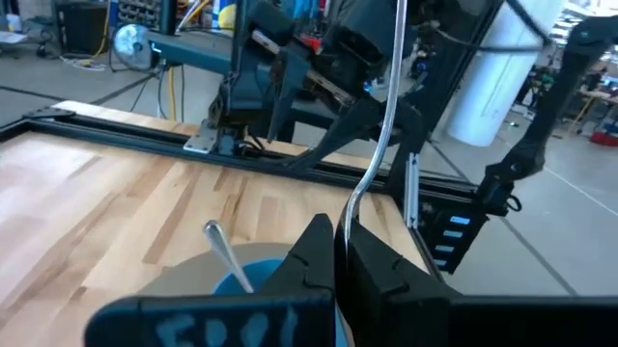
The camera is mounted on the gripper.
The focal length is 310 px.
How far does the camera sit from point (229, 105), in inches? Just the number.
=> 22
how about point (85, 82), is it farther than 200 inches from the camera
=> no
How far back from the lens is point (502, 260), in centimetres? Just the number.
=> 191
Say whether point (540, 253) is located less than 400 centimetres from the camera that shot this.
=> yes
